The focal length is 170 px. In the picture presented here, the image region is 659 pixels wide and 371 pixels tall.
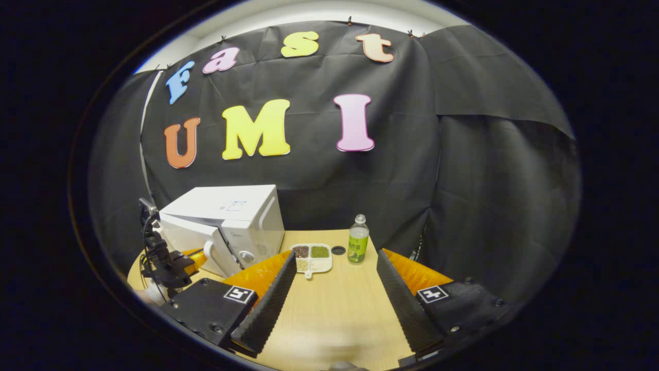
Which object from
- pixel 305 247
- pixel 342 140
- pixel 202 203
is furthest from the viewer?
pixel 342 140

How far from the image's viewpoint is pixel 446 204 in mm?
668

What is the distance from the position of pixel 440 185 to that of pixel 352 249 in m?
0.593

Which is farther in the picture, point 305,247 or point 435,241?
point 435,241

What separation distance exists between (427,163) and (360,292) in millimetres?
713

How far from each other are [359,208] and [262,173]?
511 millimetres

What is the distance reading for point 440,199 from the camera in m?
0.717

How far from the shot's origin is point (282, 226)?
0.665 metres

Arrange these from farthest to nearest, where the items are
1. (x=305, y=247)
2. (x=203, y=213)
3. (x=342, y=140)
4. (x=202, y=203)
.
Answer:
1. (x=342, y=140)
2. (x=305, y=247)
3. (x=202, y=203)
4. (x=203, y=213)

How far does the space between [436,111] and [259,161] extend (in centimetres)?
93.9

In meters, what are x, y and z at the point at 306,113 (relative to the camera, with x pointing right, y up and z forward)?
(-0.118, 0.392, 0.670)

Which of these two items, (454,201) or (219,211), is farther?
(454,201)

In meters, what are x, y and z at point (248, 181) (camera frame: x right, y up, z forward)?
(-0.417, 0.050, 0.745)

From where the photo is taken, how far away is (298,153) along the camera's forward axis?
71.9 centimetres

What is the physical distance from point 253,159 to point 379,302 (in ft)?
2.671

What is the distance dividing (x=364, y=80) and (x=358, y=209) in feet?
2.388

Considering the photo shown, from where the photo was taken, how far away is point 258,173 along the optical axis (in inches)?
29.08

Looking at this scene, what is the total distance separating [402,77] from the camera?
59.1 cm

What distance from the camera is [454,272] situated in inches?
21.38

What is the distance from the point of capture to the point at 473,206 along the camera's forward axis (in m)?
0.501

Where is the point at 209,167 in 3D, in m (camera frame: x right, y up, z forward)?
(-0.645, 0.132, 0.683)

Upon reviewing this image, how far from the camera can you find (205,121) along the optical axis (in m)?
0.603

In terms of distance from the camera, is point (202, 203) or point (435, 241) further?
point (435, 241)
